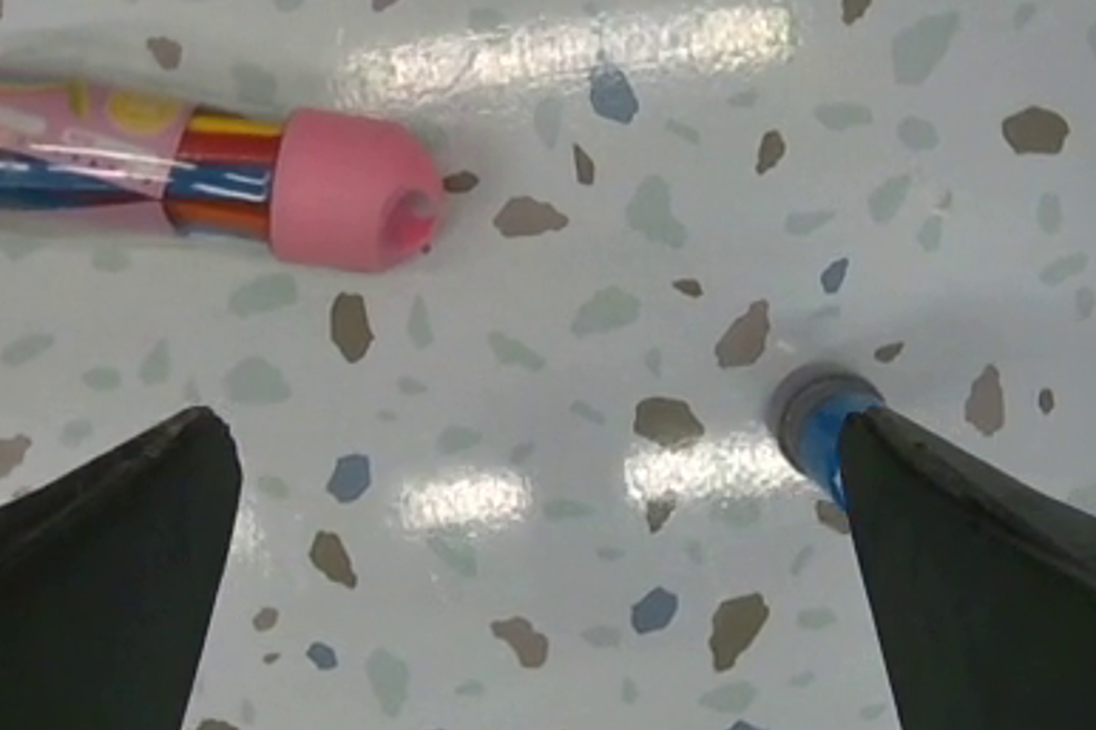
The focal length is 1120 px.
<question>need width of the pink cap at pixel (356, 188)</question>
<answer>1.8 inches.</answer>
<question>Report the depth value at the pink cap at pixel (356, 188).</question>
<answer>11.2 inches.</answer>
